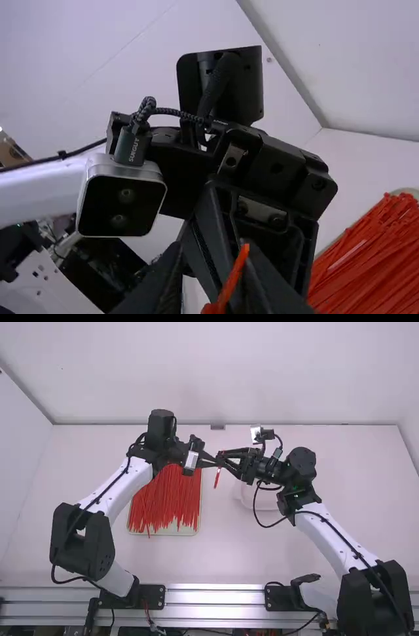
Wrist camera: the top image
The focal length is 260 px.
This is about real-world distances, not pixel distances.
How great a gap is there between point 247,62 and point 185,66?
0.157ft

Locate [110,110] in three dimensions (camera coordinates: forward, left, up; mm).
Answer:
(759, 295, 148)

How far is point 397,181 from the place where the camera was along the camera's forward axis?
0.518 m

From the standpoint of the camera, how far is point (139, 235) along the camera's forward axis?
153 millimetres

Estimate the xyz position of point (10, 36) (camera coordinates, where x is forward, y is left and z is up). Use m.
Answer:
(0.679, 0.534, 0.330)

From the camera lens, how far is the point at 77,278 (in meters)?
1.913

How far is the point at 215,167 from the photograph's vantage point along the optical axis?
0.510 feet

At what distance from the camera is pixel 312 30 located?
25.21 inches

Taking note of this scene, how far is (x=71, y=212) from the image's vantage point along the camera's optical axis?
250mm

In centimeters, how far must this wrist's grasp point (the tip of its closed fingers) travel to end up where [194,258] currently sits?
4.5

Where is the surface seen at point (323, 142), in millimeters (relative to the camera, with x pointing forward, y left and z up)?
(827, -365, 58)

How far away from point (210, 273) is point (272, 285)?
2.42 inches

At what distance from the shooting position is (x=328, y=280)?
444 mm

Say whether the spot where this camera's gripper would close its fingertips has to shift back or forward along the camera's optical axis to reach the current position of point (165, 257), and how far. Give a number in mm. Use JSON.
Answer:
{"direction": "back", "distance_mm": 18}

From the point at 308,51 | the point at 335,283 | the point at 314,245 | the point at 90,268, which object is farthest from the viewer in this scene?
the point at 90,268

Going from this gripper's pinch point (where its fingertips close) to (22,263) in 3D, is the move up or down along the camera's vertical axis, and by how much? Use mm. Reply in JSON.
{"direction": "down", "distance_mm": 93}

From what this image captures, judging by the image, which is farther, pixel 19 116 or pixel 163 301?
pixel 19 116

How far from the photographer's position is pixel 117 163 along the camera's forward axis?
0.136m

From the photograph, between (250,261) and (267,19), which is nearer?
(250,261)

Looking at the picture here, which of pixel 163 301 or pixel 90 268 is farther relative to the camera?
pixel 90 268

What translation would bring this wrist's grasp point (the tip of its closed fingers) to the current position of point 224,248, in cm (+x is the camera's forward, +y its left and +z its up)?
(1.6, -0.6, -0.3)

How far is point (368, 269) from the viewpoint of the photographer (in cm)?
41.1

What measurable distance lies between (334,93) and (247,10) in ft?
1.183

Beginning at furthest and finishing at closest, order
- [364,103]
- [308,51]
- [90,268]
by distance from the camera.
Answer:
[90,268], [308,51], [364,103]

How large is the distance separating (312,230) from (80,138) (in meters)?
0.771

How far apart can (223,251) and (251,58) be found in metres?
0.141

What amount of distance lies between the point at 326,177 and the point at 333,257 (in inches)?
16.12
